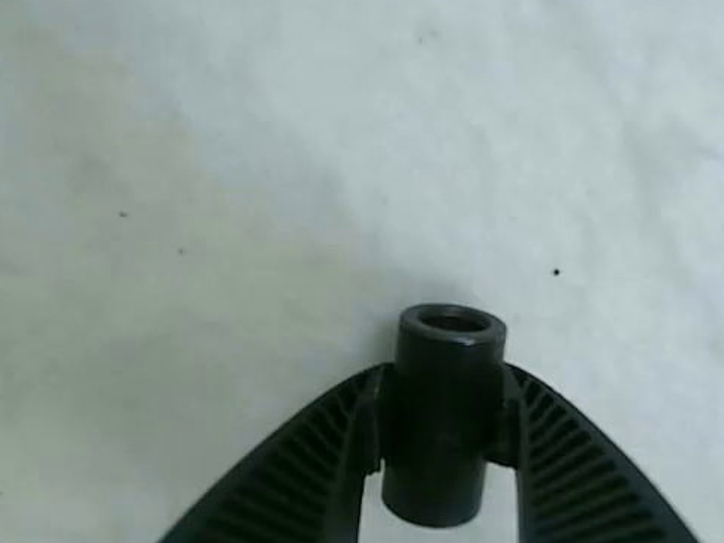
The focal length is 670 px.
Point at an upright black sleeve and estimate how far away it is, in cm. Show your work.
Pixel: (449, 409)
Endpoints: (436, 527), (461, 306)
Apparent size = √((461 - 436)² + (527 - 306)²) = 222 px
True size ≈ 3.8 cm
Depth = focal length · true size / apparent size = 670 · 3.8 / 222 = 11.5 cm
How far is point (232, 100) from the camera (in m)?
0.11
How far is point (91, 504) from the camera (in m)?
0.13
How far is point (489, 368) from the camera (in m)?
0.11
